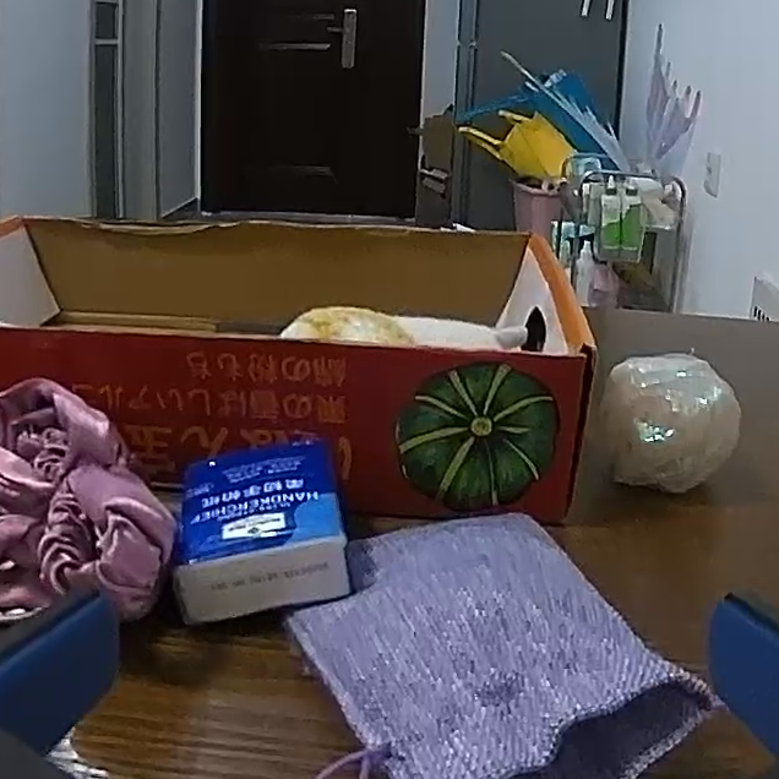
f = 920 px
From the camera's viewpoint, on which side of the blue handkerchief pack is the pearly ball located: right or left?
Right
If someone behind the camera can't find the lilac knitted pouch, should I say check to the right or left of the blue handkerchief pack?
Right
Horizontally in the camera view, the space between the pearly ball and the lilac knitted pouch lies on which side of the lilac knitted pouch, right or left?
Right
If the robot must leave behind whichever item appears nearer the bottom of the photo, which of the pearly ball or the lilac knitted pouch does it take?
The pearly ball
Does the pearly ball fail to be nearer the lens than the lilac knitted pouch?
Yes
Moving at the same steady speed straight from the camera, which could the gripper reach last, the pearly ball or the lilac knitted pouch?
The pearly ball
